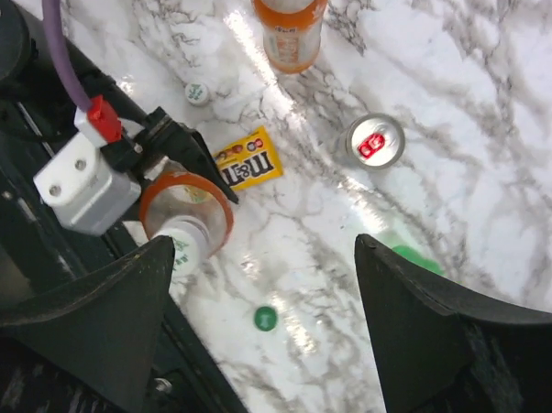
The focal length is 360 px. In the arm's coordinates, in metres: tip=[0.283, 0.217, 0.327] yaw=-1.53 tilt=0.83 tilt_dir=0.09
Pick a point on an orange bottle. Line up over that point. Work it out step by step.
Orange bottle: pixel (290, 1)
Going straight down, the gripper lands at: (286, 200)
Error right in the picture: about 0.009 m
Error up in the picture: about 0.158 m
Picture right, in the arm's axes = (cos(yaw), sin(yaw)) = (cos(-1.53), sin(-1.53)) = (0.041, -0.999)
Picture up, in the arm's axes = (-sin(yaw), cos(yaw)) = (0.999, 0.041)
Move = error right * picture right + error up * picture up = 0.009 * (0.041, -0.999) + 0.158 * (0.999, 0.041) = (0.158, -0.003) m
New position = tip + move = (0.283, 0.217) + (0.158, -0.003) = (0.441, 0.214) m
Distance to move = sqrt(0.158^2 + (-0.003)^2) = 0.158 m
Lined up to begin with (within 0.02 m)? 0.158 >= 0.02, so no
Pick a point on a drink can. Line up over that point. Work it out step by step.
Drink can: pixel (371, 143)
Going straight down, the gripper lands at: (286, 200)
Error right in the picture: about 0.079 m
Error up in the picture: about 0.057 m
Picture right, in the arm's axes = (cos(yaw), sin(yaw)) = (cos(-1.53), sin(-1.53)) = (0.041, -0.999)
Picture up, in the arm's axes = (-sin(yaw), cos(yaw)) = (0.999, 0.041)
Move = error right * picture right + error up * picture up = 0.079 * (0.041, -0.999) + 0.057 * (0.999, 0.041) = (0.060, -0.077) m
New position = tip + move = (0.283, 0.217) + (0.060, -0.077) = (0.343, 0.140) m
Distance to move = sqrt(0.060^2 + (-0.077)^2) = 0.098 m
Lined up to begin with (within 0.02 m)? 0.098 >= 0.02, so no
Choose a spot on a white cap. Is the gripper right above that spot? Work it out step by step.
White cap: pixel (196, 92)
Going straight down, the gripper lands at: (286, 200)
Error right in the picture: about -0.112 m
Error up in the picture: about 0.138 m
Picture right, in the arm's axes = (cos(yaw), sin(yaw)) = (cos(-1.53), sin(-1.53)) = (0.041, -0.999)
Picture up, in the arm's axes = (-sin(yaw), cos(yaw)) = (0.999, 0.041)
Move = error right * picture right + error up * picture up = -0.112 * (0.041, -0.999) + 0.138 * (0.999, 0.041) = (0.133, 0.118) m
New position = tip + move = (0.283, 0.217) + (0.133, 0.118) = (0.416, 0.335) m
Distance to move = sqrt(0.133^2 + 0.118^2) = 0.178 m
Lined up (within 0.02 m)? 0.178 >= 0.02, so no
